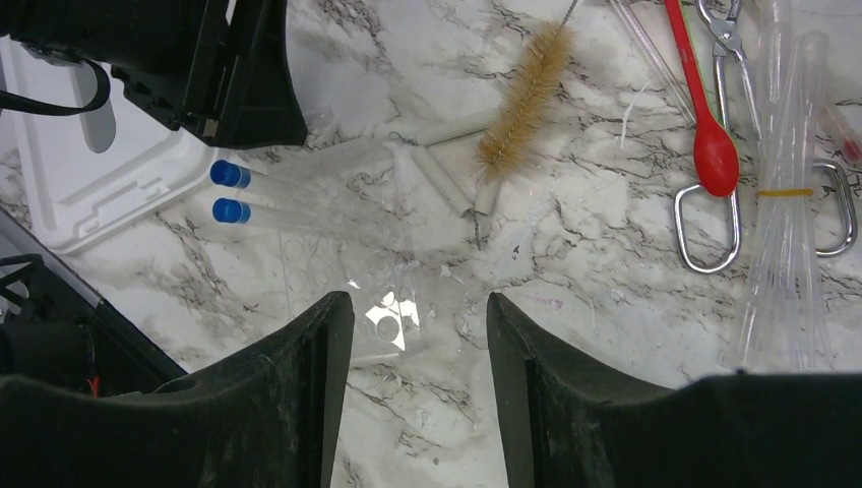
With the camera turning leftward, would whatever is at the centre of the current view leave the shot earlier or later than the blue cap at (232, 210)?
earlier

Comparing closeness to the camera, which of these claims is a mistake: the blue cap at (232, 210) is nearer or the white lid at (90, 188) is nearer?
the white lid is nearer

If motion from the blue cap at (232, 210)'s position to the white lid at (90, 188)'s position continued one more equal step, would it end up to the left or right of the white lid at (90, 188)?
left

